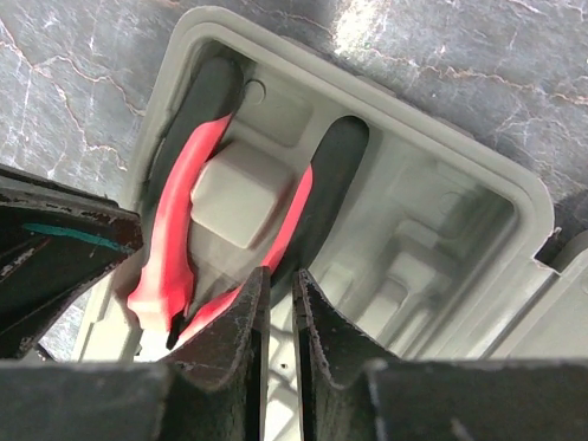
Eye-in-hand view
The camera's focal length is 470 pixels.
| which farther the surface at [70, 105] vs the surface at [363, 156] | the surface at [70, 105] |
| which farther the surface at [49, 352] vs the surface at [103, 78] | the surface at [49, 352] |
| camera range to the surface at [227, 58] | 138 millimeters |
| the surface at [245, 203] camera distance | 152 millimeters |
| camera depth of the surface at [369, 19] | 143 millimeters |
